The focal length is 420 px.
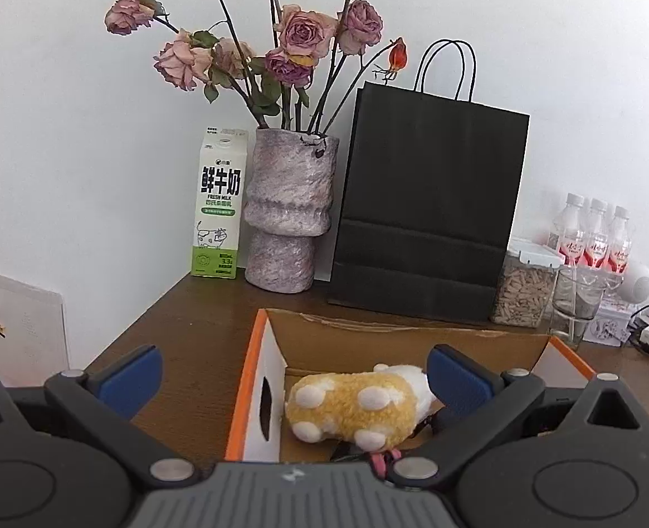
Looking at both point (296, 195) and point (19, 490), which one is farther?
point (296, 195)

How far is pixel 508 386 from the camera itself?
3.62 inches

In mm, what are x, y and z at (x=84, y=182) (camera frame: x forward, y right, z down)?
(709, -469, -158)

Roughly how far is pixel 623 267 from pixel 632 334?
0.127 m

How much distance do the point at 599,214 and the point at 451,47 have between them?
0.395 metres

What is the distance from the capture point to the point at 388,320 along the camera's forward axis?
59.2 cm

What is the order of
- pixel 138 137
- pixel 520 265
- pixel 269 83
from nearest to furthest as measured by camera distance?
pixel 269 83 < pixel 520 265 < pixel 138 137

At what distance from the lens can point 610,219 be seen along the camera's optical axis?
2.105 ft

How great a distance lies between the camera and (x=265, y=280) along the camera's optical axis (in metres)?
0.624

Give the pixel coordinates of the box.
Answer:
(255, 397)

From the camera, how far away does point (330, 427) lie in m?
0.296

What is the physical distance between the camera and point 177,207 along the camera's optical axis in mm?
712

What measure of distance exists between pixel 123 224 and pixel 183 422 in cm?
53.1

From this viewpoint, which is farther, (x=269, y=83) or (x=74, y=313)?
(x=74, y=313)

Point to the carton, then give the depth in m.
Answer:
(218, 207), 0.607 m

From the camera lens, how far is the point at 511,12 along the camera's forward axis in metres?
0.573

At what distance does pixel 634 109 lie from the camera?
1.960 ft

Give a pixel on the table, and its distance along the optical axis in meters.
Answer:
(193, 341), 0.447 meters

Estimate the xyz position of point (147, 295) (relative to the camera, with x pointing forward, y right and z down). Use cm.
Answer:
(76.5, -34.6, 6.5)

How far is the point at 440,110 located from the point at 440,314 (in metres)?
0.300
